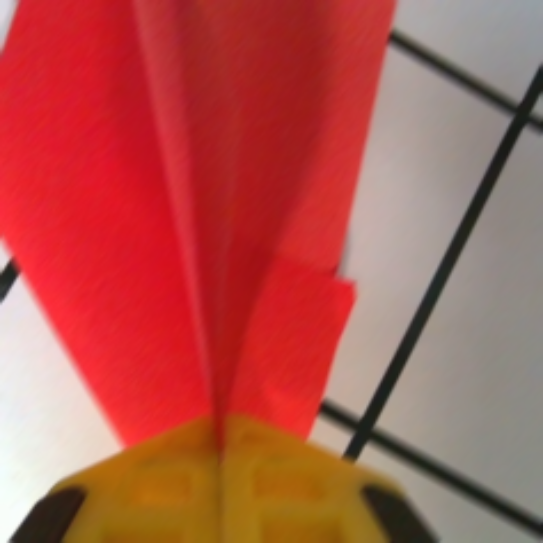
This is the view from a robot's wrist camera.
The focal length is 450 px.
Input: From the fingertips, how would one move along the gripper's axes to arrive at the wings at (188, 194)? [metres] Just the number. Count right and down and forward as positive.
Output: (-0.008, -0.040, 0.044)
